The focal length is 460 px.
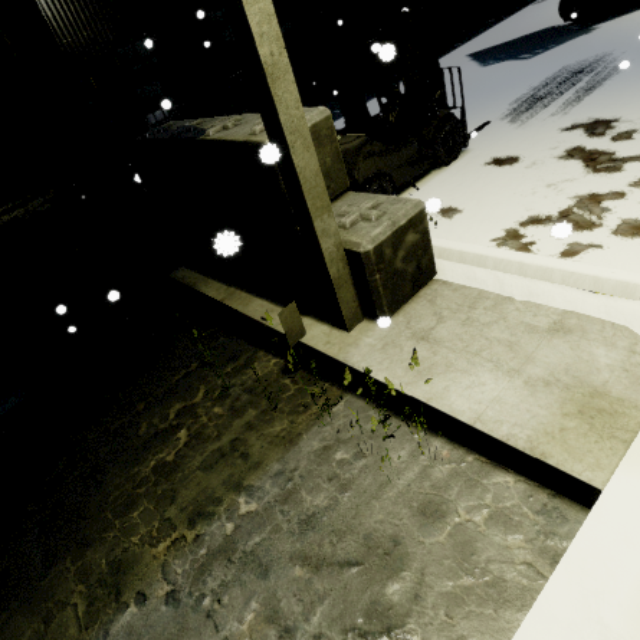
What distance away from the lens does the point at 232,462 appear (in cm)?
458

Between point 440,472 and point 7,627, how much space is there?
12.8ft

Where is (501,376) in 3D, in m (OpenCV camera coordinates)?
(1.47, 0.45, 3.99)

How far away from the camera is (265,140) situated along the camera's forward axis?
448 centimetres

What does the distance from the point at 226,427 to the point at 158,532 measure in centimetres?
122

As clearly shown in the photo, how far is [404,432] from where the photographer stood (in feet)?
14.0

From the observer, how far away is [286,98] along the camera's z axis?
11.8ft

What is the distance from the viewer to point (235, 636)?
129 inches

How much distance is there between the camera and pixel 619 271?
419 centimetres

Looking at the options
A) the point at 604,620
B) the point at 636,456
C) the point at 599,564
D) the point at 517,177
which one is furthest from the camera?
the point at 517,177

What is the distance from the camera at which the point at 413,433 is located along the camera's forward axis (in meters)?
3.86

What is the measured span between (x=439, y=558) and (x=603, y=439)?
4.48 feet

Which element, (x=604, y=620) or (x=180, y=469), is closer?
(x=604, y=620)

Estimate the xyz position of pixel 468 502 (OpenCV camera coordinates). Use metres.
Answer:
(1.06, 1.33, 3.58)

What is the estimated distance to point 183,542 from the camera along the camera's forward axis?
4011mm

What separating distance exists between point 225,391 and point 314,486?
166 cm

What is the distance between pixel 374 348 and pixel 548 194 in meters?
3.06

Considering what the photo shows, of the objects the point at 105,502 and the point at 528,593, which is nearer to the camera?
the point at 528,593

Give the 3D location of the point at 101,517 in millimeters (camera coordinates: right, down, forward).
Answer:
(-2204, 1972, 4529)

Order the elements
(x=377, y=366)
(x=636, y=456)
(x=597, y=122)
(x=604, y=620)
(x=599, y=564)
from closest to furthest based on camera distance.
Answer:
(x=604, y=620)
(x=599, y=564)
(x=636, y=456)
(x=377, y=366)
(x=597, y=122)

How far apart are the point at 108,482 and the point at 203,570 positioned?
5.87 feet

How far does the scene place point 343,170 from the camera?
5.21m

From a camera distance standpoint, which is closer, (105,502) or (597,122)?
(105,502)
